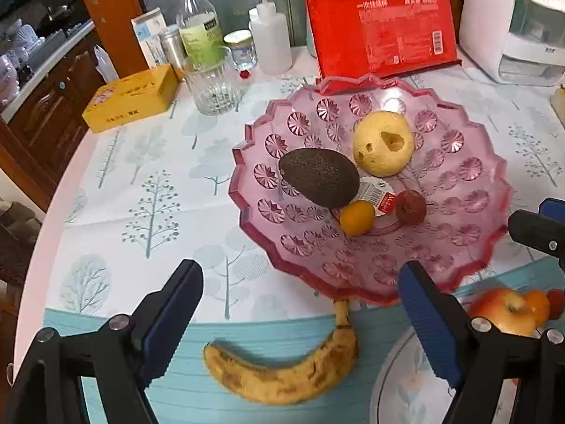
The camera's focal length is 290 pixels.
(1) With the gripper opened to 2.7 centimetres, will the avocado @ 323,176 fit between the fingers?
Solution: No.
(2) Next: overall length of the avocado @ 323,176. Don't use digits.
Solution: Eight centimetres.
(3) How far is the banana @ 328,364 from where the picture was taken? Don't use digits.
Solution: Nineteen centimetres.
